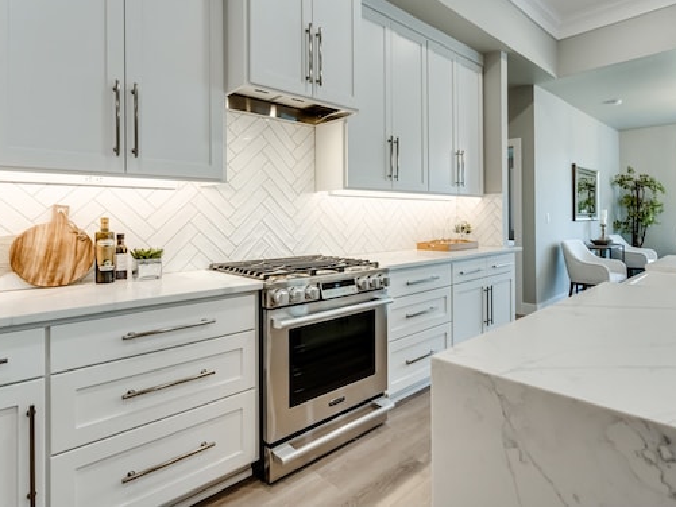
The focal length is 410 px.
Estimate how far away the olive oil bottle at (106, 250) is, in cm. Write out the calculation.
Edges: (105, 217), (105, 283)
Actual size ≈ 29.9 cm
Size in pixels = 283 − 217 = 66 px
Depth = focal length × actual size ÷ size in pixels = 410 × 29.9 ÷ 66 = 185.7 cm
